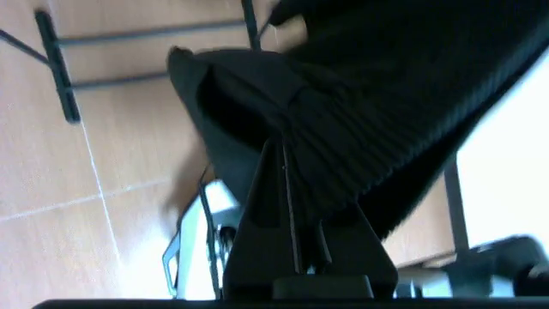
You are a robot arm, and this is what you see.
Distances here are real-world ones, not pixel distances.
the spot at pixel [150, 287] to the spot at pixel [258, 29] straight line - 1150 millimetres.
viewer distance to the spot at pixel [61, 123] - 1012 millimetres.
sensor-to-spot at pixel [38, 225] distance - 992 millimetres.
the spot at pixel [195, 265] depth - 937 millimetres.
Euclidean distance the spot at pixel [61, 123] to the spot at pixel [195, 265] - 709 millimetres.
the spot at pixel [150, 287] z distance from camera - 1101 millimetres.
the spot at pixel [258, 29] depth estimate - 1209 millimetres.
